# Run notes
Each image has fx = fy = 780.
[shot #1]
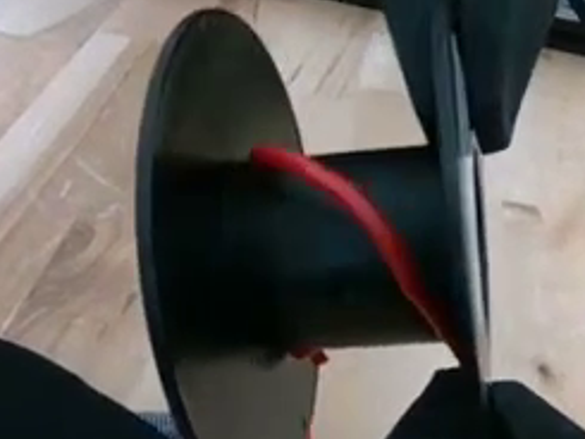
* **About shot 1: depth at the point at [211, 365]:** 10.8cm
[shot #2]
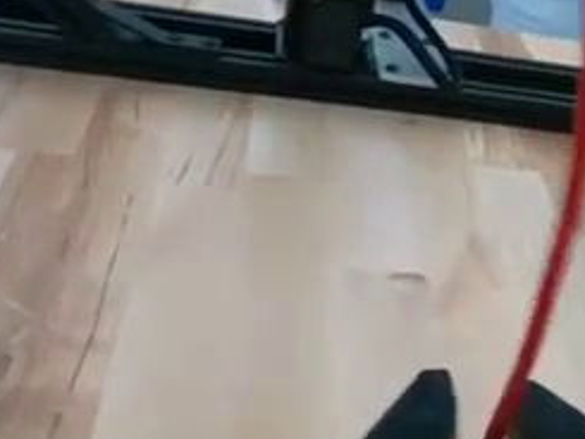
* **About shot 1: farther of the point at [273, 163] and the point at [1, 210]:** the point at [1, 210]
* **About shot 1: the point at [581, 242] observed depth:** 31.3cm
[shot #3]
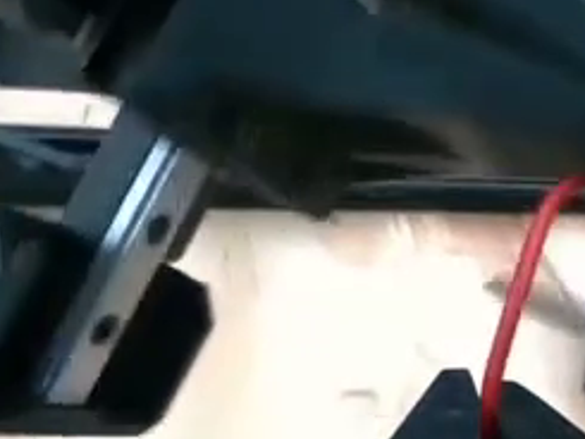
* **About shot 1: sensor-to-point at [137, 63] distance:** 38.5cm
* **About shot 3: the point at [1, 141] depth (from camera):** 46.3cm
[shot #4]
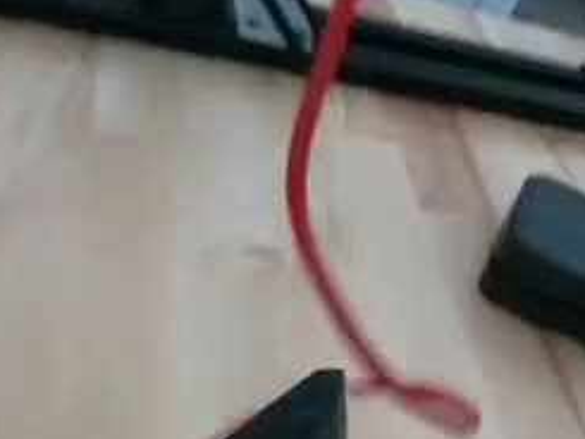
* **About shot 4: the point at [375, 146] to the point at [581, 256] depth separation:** 10.0cm
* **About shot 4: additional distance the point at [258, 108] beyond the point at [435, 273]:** 7.5cm
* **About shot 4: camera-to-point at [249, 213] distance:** 39.4cm
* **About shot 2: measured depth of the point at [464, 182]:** 44.3cm
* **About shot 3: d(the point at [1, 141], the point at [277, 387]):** 22.5cm
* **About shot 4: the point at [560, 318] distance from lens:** 37.3cm
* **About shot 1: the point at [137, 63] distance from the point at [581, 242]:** 22.2cm
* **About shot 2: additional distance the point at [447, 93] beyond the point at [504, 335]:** 16.4cm
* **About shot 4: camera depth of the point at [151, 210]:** 37.8cm
